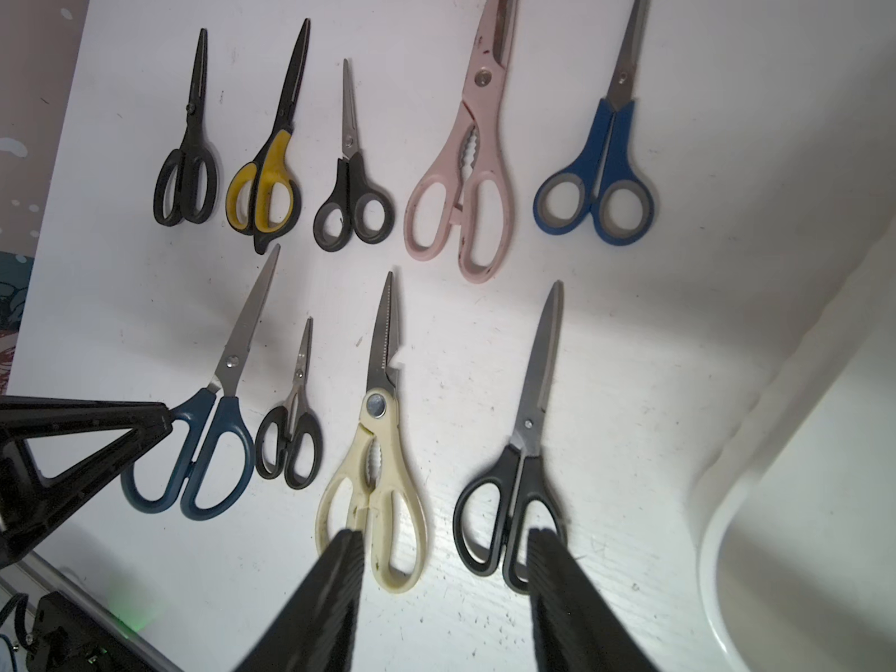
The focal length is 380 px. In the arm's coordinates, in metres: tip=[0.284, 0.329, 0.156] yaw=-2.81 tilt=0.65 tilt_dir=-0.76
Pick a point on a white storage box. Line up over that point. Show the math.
White storage box: at (832, 466)
Where the gripper would land: (518, 448)
Error right in the picture ≈ 0.148 m
Error up in the picture ≈ 0.001 m
Picture right, in the arm's axes = (cos(yaw), sin(yaw)) = (cos(-2.81), sin(-2.81)) = (-0.946, -0.326)
Picture up, in the arm's axes = (-sin(yaw), cos(yaw)) = (0.326, -0.946)
Move = error right * picture right + error up * picture up = 0.148 * (-0.946, -0.326) + 0.001 * (0.326, -0.946) = (-0.140, -0.049) m
Target = tip + move = (0.284, 0.329) + (-0.140, -0.049) = (0.144, 0.280) m
Distance to move = sqrt((-0.140)^2 + (-0.049)^2) = 0.148 m
Lined up to begin with (within 0.02 m)? 0.148 >= 0.02, so no
